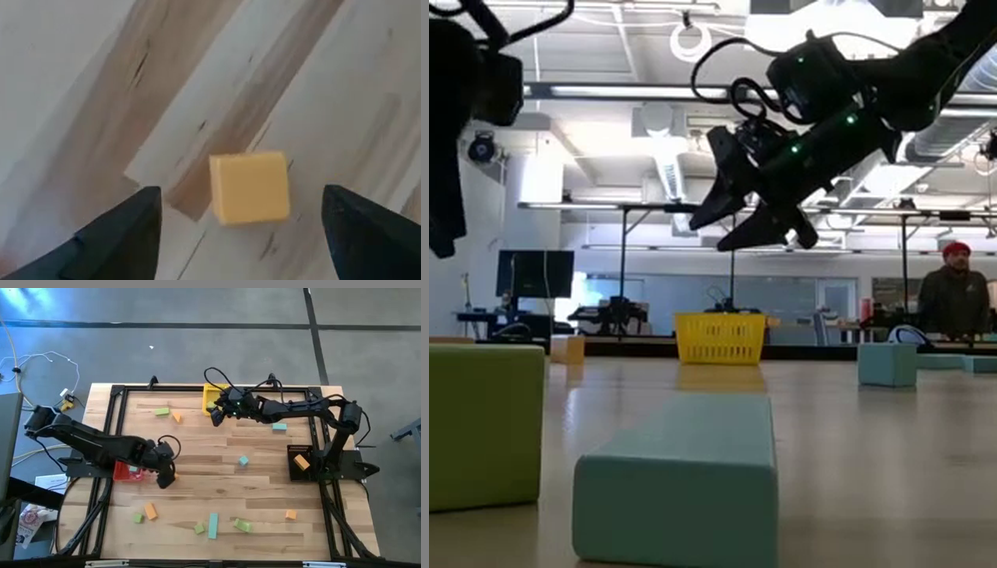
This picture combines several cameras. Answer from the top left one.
[request] How far am I from the orange cube at pixel (248, 187), measured at the fingertips? Reply in plain English.
[reply] 59 mm, roughly.
